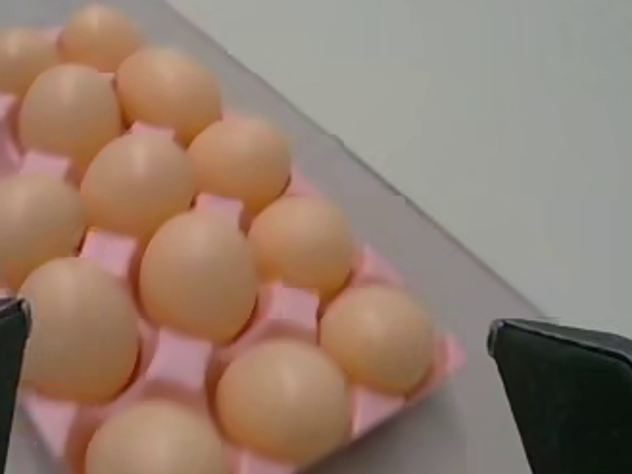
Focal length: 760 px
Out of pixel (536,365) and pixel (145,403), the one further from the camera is pixel (145,403).
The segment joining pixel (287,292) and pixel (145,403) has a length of 0.070 meters.
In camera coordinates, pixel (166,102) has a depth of 0.303 meters.
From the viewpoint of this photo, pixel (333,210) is 0.275 meters away.
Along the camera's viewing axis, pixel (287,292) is 0.258 meters out.
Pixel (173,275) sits 0.239 meters from the camera.
